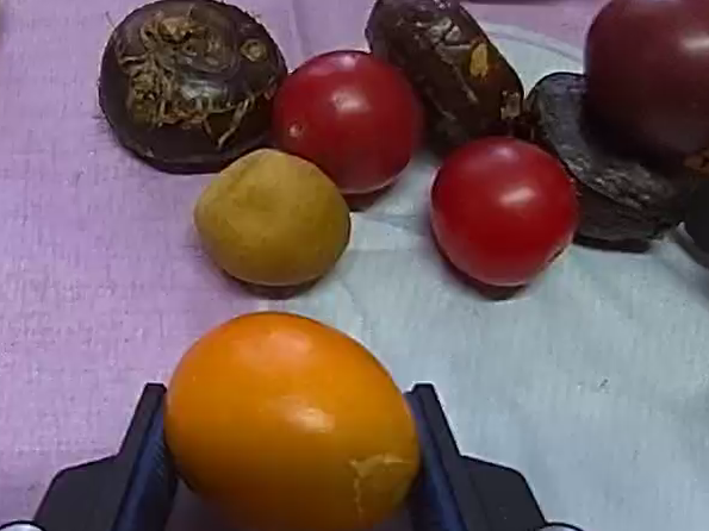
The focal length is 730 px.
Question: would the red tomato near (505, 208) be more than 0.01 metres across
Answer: Yep.

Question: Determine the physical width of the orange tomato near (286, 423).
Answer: 0.037 metres.

